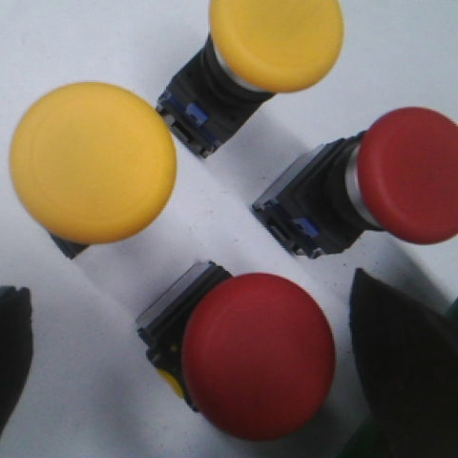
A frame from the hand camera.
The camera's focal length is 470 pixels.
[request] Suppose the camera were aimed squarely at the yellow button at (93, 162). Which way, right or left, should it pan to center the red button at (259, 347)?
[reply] right
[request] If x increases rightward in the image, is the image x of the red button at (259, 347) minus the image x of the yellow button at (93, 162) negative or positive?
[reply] positive
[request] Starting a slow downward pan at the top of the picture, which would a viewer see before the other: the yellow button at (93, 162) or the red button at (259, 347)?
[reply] the yellow button
